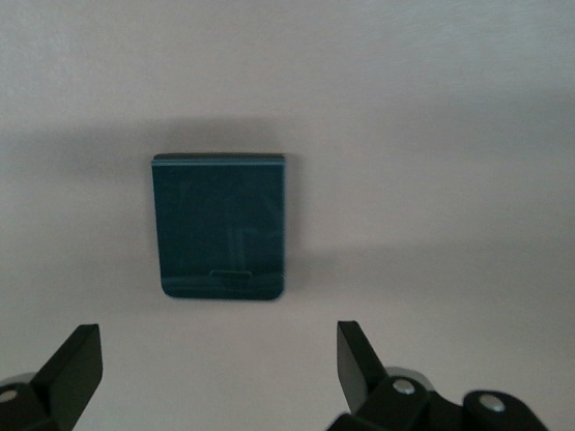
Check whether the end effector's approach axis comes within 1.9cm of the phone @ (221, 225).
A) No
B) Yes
A) No
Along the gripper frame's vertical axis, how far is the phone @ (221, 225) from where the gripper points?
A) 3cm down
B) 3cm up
B) 3cm up
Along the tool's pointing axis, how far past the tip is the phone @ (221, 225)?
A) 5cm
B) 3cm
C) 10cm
A) 5cm
